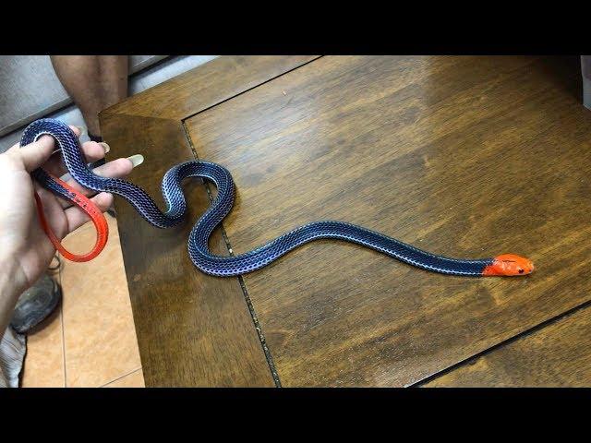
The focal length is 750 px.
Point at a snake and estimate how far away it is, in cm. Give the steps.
Location: (220, 214)
Edges: (31, 173), (526, 273)
Size in the image = sqrt((526 - 31)^2 + (273 - 173)^2) = 505 px
Real size: about 62.0 cm
Distance from the camera = focal length * real size / size in the image = 750 * 62.0 / 505 = 92.1 cm
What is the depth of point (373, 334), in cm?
82.9
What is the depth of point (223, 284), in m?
0.896
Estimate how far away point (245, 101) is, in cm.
106.9
